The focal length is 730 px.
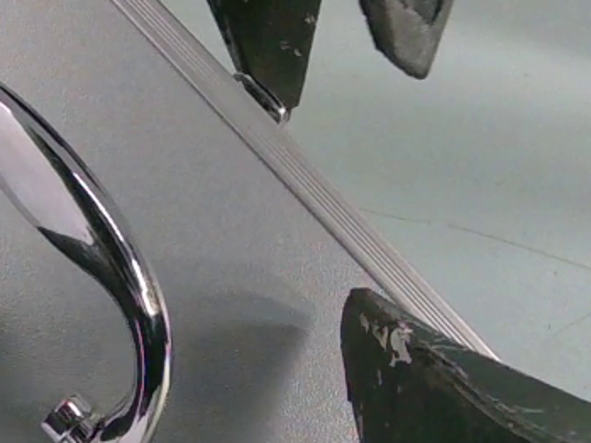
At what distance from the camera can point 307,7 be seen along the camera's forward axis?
21.8cm

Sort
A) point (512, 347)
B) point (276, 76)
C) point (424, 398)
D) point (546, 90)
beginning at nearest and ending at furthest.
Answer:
point (424, 398)
point (276, 76)
point (512, 347)
point (546, 90)

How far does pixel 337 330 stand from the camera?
161 millimetres

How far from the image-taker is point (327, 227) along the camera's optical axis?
16.7 cm

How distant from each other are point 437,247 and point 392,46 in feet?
0.64

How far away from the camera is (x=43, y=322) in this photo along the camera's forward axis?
146 mm

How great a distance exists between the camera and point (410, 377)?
11.4 centimetres

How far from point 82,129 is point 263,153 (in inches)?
1.64

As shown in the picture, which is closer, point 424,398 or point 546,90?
point 424,398

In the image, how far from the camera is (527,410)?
9.1 cm

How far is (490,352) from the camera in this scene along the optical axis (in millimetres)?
323

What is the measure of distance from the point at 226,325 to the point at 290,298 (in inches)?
0.60

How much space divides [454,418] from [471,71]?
309mm

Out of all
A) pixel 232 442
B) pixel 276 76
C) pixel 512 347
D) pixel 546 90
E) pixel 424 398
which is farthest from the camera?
pixel 546 90

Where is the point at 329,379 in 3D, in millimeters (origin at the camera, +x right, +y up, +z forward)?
(6, -33, 158)

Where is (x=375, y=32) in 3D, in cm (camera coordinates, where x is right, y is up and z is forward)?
(1.7, 4.2, 16.8)

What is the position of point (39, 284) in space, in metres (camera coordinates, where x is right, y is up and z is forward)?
(-0.054, -0.014, 0.148)

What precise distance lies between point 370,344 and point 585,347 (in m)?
0.25

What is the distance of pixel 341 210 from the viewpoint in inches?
6.70

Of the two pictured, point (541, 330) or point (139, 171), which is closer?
point (139, 171)

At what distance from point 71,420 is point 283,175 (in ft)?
0.23

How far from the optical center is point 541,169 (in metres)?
0.38

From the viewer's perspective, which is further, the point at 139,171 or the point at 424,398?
the point at 139,171
